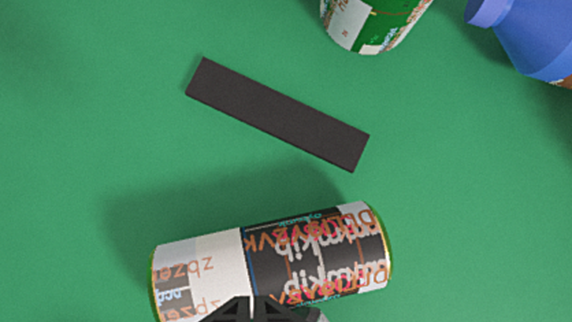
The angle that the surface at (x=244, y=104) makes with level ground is 0 deg.
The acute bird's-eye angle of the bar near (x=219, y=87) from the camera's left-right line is 25 deg.
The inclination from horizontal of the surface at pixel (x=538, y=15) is 49 deg.
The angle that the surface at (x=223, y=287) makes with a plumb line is 84 deg.
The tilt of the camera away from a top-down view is 11 deg.
